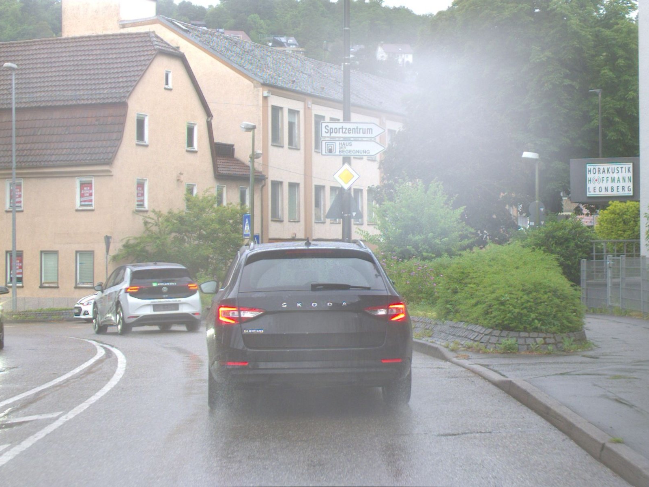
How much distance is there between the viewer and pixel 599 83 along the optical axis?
63.0 metres

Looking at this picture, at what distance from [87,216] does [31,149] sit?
395 centimetres

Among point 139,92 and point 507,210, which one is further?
point 139,92

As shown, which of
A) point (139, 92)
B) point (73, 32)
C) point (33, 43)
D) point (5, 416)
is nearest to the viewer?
point (5, 416)

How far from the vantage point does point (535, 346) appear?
17.4 metres

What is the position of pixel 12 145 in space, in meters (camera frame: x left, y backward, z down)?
(13.35, -59.54, -4.18)

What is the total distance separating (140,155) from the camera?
57636 mm

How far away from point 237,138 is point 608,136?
61.5ft

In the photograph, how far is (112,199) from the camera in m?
57.0

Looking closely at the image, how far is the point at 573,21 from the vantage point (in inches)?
2345

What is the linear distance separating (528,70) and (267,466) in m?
53.4

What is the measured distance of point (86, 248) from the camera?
57.5 metres

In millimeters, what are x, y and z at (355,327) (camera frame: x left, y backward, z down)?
(-240, -10947, 656)

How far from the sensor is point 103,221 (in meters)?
57.2

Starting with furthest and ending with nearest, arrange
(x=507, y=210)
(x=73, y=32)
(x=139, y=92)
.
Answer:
(x=73, y=32)
(x=139, y=92)
(x=507, y=210)

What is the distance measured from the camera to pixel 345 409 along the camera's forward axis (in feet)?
35.9

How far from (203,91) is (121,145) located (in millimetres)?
6631

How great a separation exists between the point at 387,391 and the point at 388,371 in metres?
0.36

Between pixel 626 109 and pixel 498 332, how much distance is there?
144ft

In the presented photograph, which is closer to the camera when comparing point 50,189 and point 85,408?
point 85,408

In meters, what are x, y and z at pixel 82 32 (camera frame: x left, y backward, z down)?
(12.75, -73.20, -11.03)

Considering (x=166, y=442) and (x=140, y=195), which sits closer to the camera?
(x=166, y=442)

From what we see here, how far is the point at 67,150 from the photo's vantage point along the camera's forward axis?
57932 millimetres
